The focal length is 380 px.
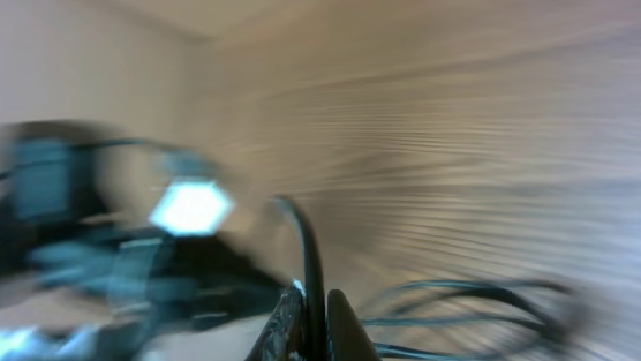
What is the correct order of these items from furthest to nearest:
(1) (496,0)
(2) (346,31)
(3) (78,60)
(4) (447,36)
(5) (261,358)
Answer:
(3) (78,60), (2) (346,31), (4) (447,36), (1) (496,0), (5) (261,358)

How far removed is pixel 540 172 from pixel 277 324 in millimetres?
287

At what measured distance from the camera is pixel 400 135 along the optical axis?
415 mm

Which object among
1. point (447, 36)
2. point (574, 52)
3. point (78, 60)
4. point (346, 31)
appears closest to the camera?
point (574, 52)

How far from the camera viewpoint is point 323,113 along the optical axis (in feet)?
1.761

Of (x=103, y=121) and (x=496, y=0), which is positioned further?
(x=103, y=121)

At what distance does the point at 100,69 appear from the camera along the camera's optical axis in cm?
86.7

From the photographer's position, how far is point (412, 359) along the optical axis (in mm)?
361

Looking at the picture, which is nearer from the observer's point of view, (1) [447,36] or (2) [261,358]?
(2) [261,358]

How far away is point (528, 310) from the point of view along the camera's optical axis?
0.286 metres

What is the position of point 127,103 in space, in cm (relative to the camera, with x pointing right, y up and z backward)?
(-47.2, 18.9, -91.1)

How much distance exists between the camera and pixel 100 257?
0.888 feet

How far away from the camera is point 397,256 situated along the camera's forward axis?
1.292 feet

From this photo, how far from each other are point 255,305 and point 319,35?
1.431ft

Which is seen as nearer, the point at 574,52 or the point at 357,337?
the point at 357,337

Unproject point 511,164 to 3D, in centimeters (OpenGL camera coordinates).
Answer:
(16.1, 1.4, -31.2)

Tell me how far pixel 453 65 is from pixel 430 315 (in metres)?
0.246

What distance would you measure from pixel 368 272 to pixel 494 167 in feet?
0.593

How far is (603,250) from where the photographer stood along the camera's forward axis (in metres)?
0.254

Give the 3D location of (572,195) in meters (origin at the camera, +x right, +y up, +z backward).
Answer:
(0.187, -0.011, -0.273)

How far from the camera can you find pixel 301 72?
23.67 inches

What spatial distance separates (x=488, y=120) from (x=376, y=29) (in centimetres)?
21.2

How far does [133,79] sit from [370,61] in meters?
0.689
